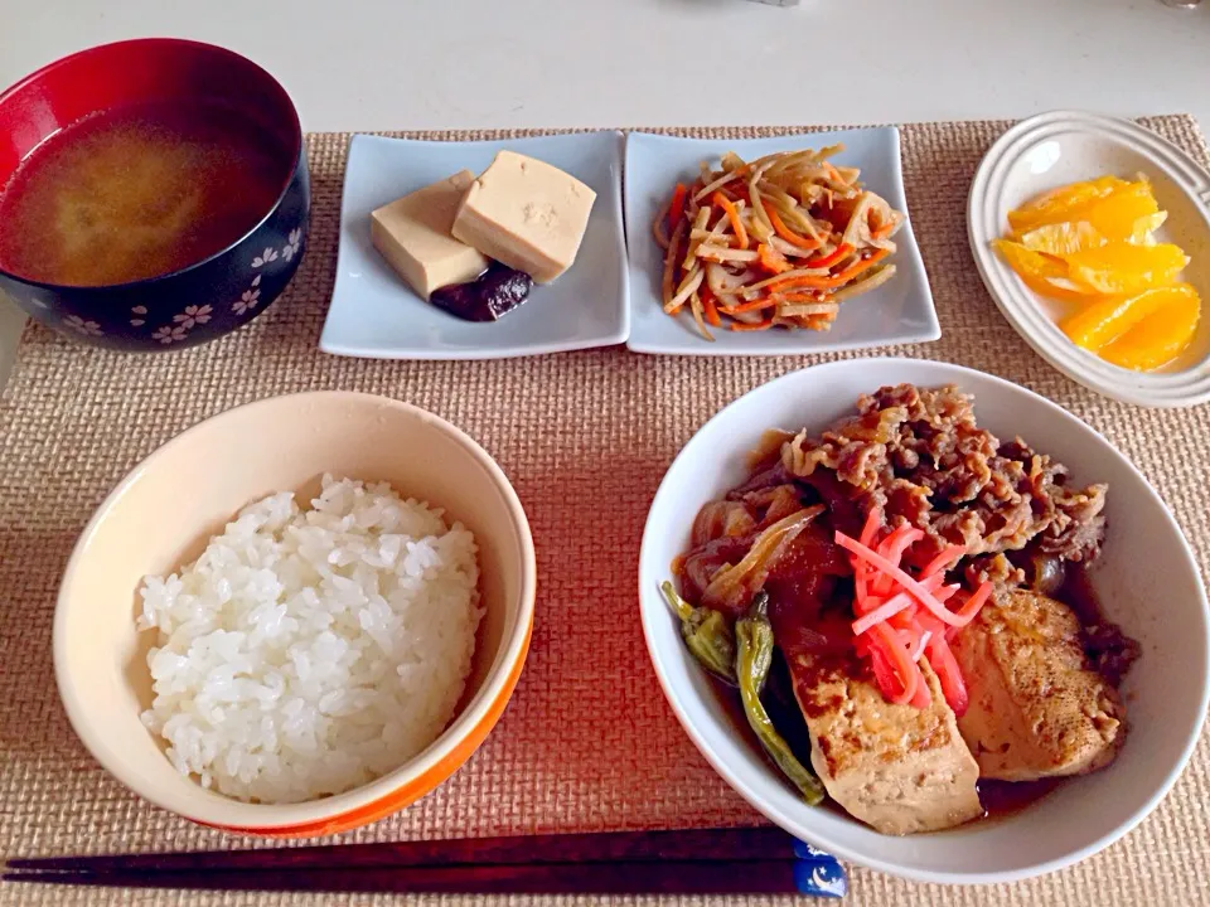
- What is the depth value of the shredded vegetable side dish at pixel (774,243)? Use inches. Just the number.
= 15.7
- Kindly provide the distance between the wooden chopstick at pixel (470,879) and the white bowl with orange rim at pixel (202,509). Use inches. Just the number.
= 4.6
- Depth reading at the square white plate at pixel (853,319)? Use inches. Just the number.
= 15.5
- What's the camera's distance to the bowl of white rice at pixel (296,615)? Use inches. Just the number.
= 12.0
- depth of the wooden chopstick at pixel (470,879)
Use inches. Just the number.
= 11.6
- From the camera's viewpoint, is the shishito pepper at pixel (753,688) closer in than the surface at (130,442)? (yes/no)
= yes
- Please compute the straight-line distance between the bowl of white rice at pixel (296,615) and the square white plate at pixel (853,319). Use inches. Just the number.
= 8.0
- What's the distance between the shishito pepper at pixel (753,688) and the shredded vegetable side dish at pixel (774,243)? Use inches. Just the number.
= 6.5
